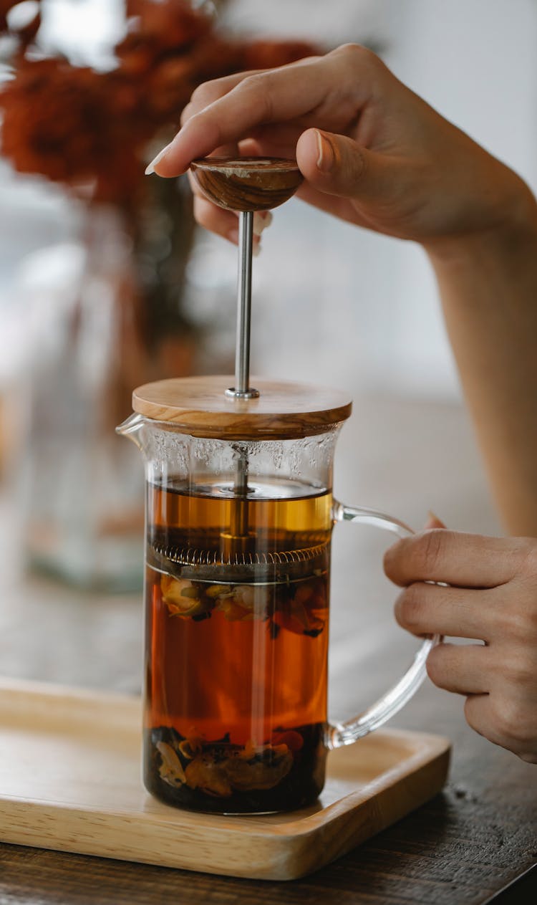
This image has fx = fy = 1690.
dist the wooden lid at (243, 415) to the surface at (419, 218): 20.1 cm
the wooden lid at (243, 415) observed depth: 65.6 cm
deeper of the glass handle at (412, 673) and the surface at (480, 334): the surface at (480, 334)
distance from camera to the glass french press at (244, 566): 67.5 cm
